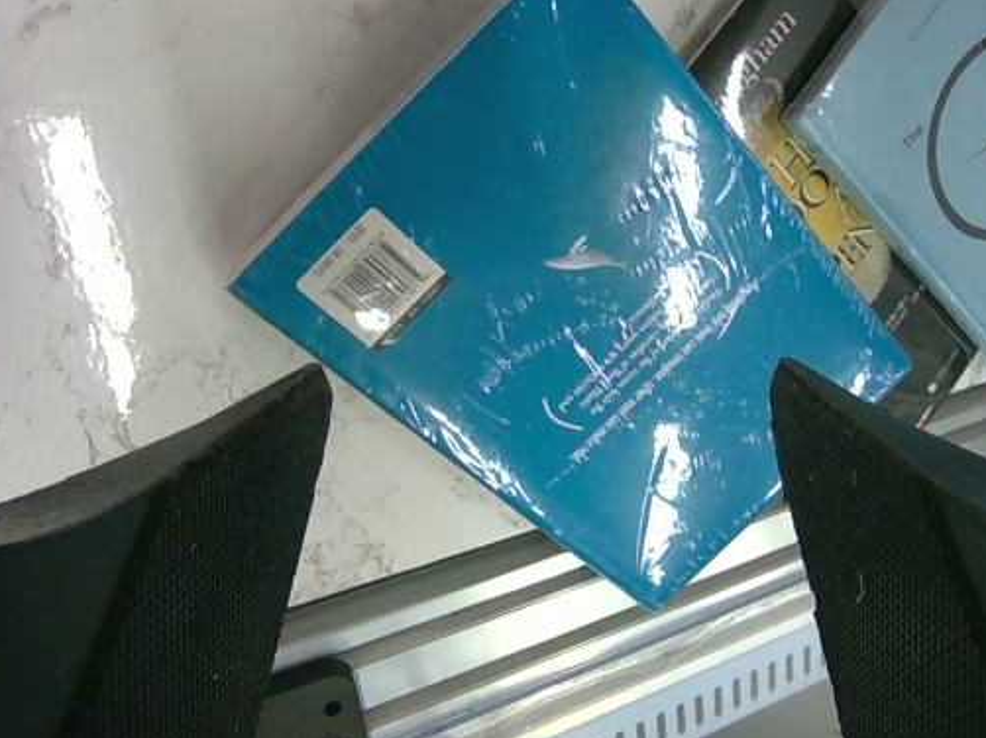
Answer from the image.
Seen in the photo, is the dark green book at pixel <784, 16> positioned left or right of the bright blue book at pixel <552, 265>? right
Does the bright blue book at pixel <552, 265> have a width above 7 cm? (yes/no) yes
To get the dark green book at pixel <784, 16> onto the bright blue book at pixel <552, 265>, is the required image direction down or up? down
